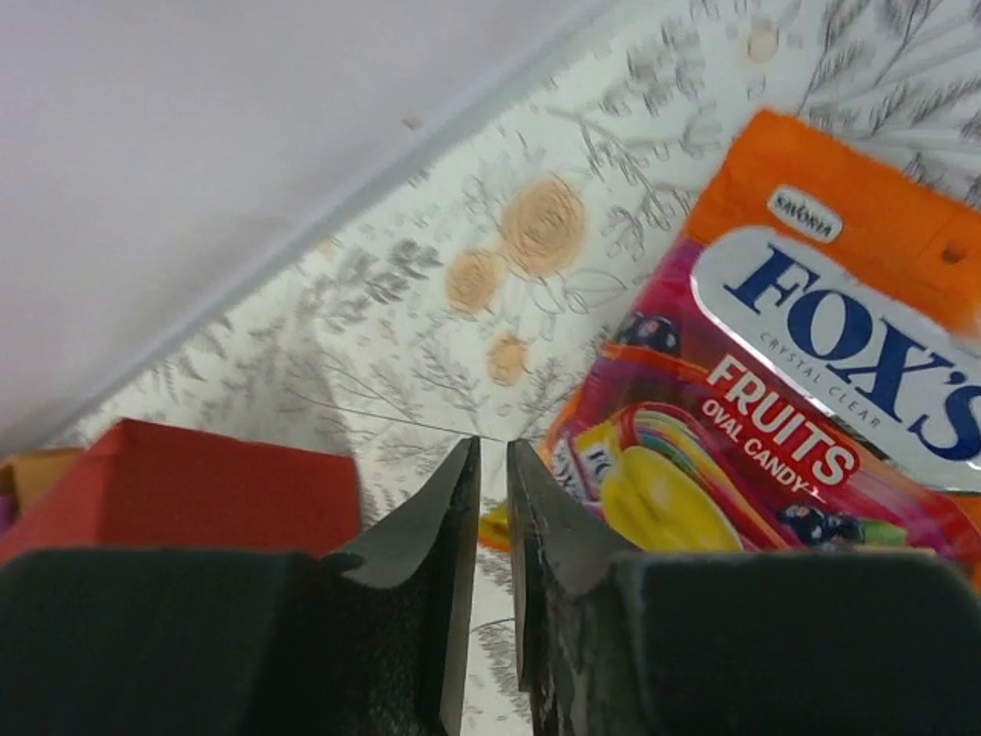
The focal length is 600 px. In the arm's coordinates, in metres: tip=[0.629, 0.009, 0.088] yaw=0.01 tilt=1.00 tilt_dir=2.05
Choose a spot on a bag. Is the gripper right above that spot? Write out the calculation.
Bag: pixel (782, 397)
Where the gripper would land: (603, 427)
Offset right in the picture ≈ 0.055 m
Offset up in the picture ≈ 0.011 m
Picture right, in the arm's axes = (cos(yaw), sin(yaw)) = (cos(0.01), sin(0.01)) = (1.000, 0.010)
Picture up, in the arm's axes = (-sin(yaw), cos(yaw)) = (-0.010, 1.000)
Move = offset right * picture right + offset up * picture up = 0.055 * (1.000, 0.010) + 0.011 * (-0.010, 1.000) = (0.055, 0.012) m
Goal = tip + move = (0.629, 0.009) + (0.055, 0.012) = (0.684, 0.021) m
Length of the move = sqrt(0.055^2 + 0.012^2) = 0.056 m
Lined up (within 0.02 m)? 0.056 >= 0.02, so no
